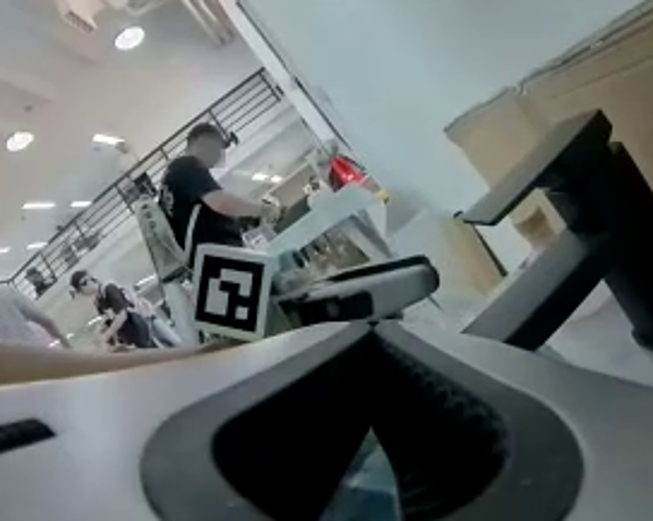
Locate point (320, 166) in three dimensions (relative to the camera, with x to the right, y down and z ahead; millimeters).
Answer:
(-118, -1482, 5705)

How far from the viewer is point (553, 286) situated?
178mm

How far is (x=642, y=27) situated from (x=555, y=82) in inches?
4.58

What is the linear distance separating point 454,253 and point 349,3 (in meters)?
0.881

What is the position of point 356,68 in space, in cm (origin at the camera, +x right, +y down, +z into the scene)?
(7.5, -53.9, 92.4)

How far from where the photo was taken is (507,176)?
19.9 centimetres

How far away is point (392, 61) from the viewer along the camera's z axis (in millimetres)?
643

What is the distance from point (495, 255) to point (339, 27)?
78.8cm

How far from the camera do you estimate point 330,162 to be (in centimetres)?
543.6

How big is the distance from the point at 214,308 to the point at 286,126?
6.808 meters

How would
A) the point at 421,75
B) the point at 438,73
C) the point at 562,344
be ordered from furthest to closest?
the point at 421,75
the point at 438,73
the point at 562,344

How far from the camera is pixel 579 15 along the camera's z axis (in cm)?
19.7

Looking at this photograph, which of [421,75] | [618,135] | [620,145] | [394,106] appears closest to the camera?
[620,145]

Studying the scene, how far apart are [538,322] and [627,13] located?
19.3 centimetres

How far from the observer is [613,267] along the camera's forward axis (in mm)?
183

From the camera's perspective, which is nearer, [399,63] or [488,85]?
[488,85]

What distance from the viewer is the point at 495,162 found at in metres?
0.506

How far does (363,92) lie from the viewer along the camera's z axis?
1.040 metres

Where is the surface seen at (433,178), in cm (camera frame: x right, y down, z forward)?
(31.4, -23.3, 101.7)

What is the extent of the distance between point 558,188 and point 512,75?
23.7 centimetres

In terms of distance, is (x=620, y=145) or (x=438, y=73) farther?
(x=438, y=73)

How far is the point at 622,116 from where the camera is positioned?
0.660ft

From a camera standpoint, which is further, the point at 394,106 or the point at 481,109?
the point at 394,106
